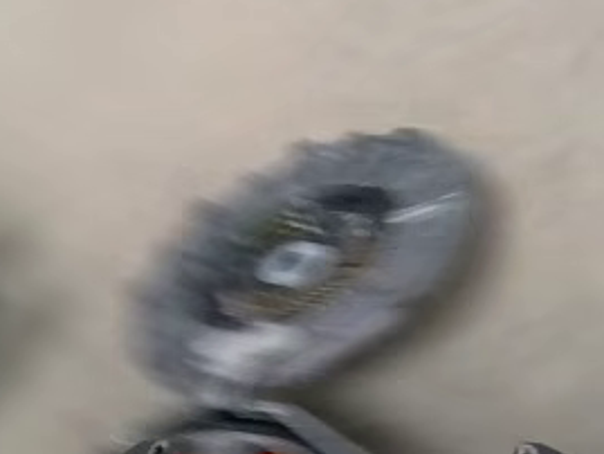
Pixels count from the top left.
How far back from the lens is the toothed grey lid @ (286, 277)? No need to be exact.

19 cm

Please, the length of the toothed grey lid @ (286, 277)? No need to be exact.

8 cm

